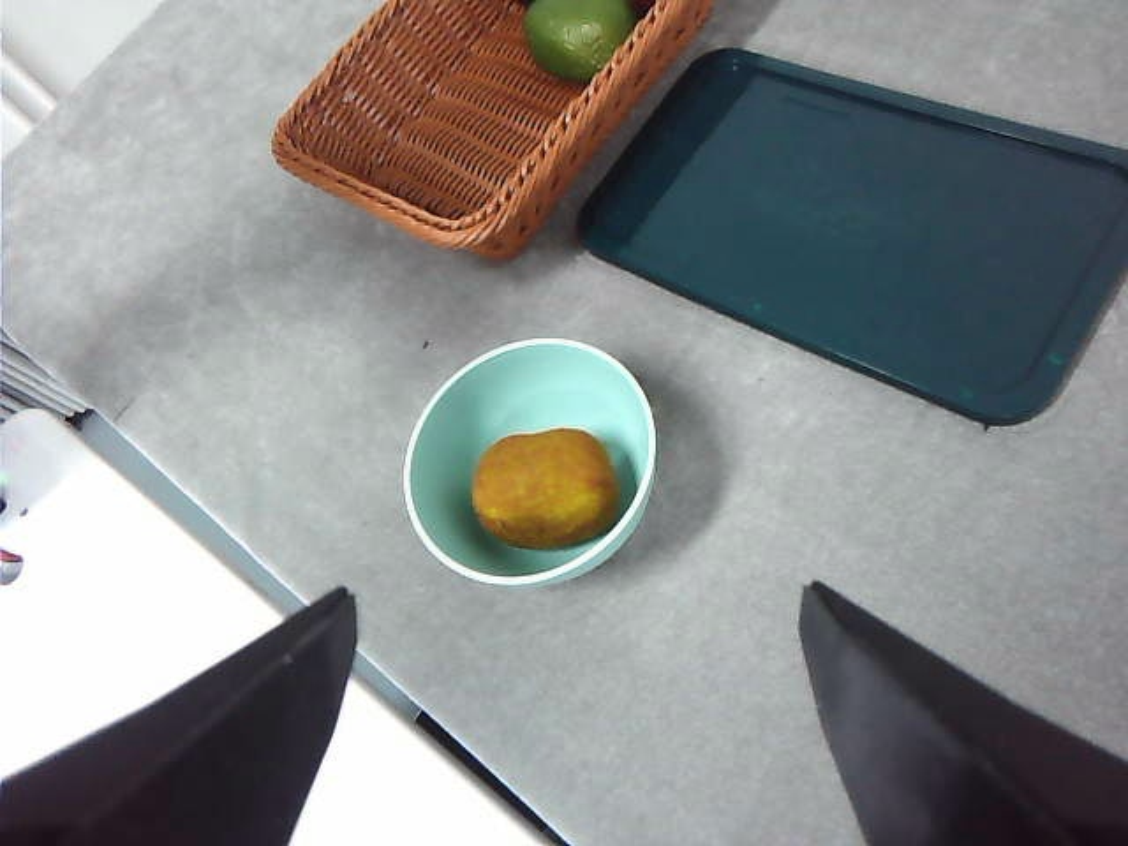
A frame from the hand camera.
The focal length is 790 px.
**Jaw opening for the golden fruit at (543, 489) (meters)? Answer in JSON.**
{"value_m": 0.067}

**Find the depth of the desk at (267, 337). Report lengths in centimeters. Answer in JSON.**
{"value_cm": 50.9}

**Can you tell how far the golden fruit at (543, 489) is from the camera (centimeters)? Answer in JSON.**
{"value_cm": 35.9}

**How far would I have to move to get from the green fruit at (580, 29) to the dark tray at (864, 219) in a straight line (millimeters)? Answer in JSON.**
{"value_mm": 198}

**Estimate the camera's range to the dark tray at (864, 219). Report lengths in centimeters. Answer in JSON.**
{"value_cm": 42.0}

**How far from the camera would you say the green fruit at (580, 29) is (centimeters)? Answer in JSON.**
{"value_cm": 46.5}

